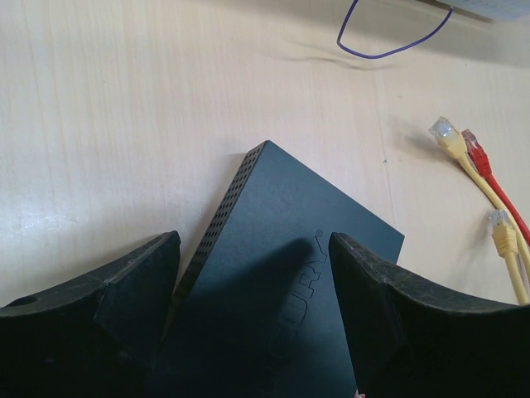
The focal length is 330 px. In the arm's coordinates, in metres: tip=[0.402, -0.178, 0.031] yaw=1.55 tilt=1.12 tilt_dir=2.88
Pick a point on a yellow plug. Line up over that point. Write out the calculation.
Yellow plug: pixel (505, 234)
Where the gripper would land: (254, 238)
Gap right in the picture ≈ 0.208 m
Gap up in the picture ≈ 0.008 m
Picture right, in the arm's axes = (cos(yaw), sin(yaw)) = (cos(1.55), sin(1.55)) = (0.021, 1.000)
Picture up, in the arm's axes = (-sin(yaw), cos(yaw)) = (-1.000, 0.021)
Move = gap right × picture right + gap up × picture up = 0.208 × (0.021, 1.000) + 0.008 × (-1.000, 0.021) = (-0.004, 0.208) m
Goal = tip + move = (0.402, -0.178) + (-0.004, 0.208) = (0.398, 0.030) m
Distance to move = √((-0.004)² + 0.208²) = 0.208 m
Lined up to begin with (within 0.02 m)? 0.208 ≥ 0.02, so no
